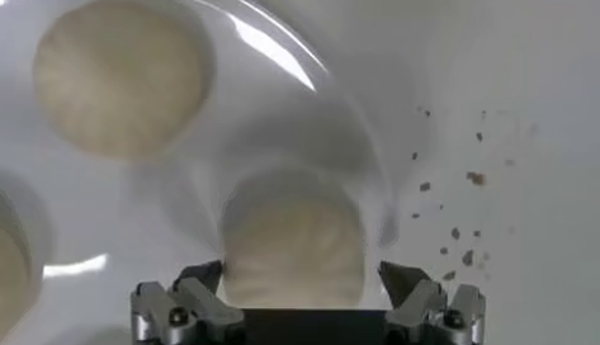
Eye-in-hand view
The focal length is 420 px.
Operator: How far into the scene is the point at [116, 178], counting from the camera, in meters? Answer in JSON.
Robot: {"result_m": 0.224}
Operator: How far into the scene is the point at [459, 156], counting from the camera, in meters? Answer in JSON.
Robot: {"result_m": 0.291}
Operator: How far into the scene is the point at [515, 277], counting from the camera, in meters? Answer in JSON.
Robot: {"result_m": 0.303}
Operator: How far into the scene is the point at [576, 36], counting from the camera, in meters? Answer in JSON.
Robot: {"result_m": 0.319}
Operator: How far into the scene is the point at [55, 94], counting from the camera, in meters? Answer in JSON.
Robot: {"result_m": 0.210}
